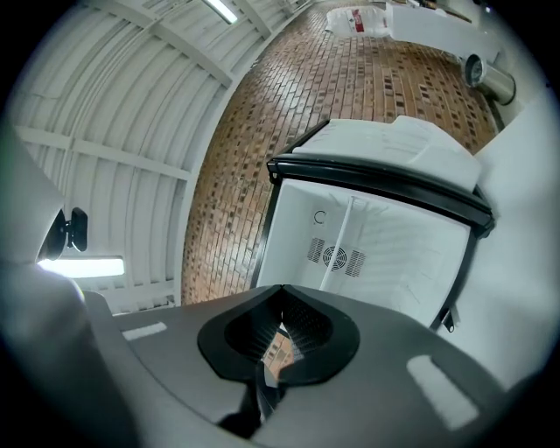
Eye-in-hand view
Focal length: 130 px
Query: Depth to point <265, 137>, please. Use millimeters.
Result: 823
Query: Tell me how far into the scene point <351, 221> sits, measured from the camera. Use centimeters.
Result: 40.7
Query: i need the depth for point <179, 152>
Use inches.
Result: 52.7
